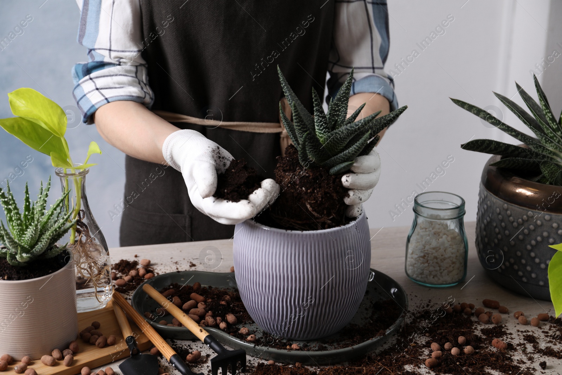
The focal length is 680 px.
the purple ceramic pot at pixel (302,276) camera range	29.9 in
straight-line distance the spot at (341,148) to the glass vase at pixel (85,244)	14.0 in
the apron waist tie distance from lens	43.5 in
